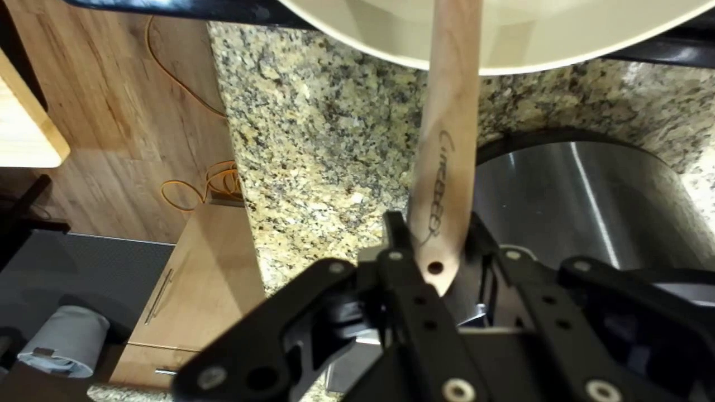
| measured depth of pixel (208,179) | 173.5 cm |
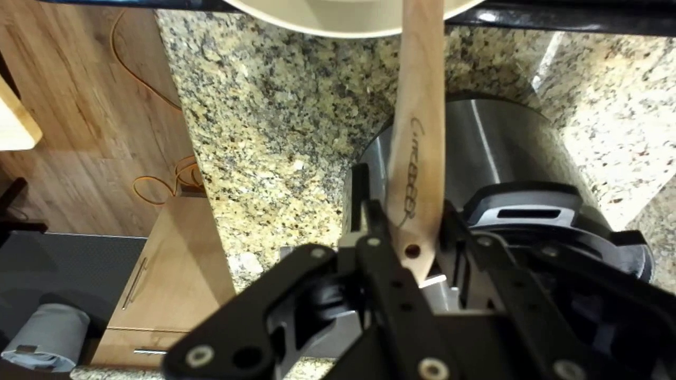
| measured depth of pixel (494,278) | 10.0 cm |
